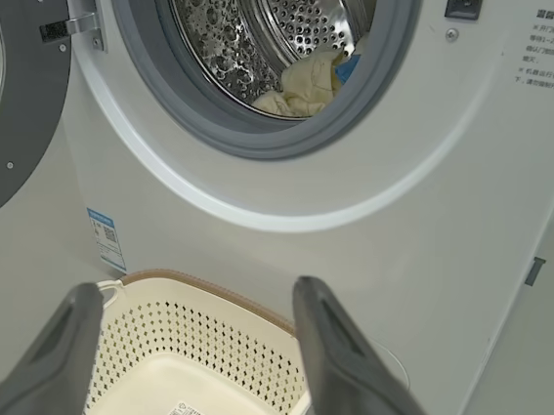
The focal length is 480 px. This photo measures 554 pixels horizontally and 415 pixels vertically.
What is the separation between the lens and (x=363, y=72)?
16.43 inches

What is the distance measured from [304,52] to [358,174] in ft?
1.16

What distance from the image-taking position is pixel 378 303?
51.2 centimetres

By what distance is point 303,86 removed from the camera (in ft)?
2.40

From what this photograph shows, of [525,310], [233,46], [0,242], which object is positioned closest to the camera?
[233,46]

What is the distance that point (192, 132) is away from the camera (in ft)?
1.85

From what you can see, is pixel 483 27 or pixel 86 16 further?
pixel 86 16

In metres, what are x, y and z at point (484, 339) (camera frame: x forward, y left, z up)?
(0.465, -0.185, -0.120)

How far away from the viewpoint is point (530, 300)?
0.81 metres

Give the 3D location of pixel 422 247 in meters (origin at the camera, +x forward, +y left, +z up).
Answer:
(0.452, -0.126, -0.036)

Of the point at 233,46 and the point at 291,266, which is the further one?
the point at 233,46

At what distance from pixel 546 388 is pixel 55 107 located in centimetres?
71.4

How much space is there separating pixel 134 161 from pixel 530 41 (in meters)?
0.45

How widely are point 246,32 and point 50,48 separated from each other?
0.30 metres

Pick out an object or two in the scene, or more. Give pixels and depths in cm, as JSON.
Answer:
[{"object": "grey seal", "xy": [250, 142], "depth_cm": 52.3}]

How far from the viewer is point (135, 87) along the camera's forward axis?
578 mm

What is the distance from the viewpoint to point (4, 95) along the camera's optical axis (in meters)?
0.49

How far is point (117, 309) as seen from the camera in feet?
1.97
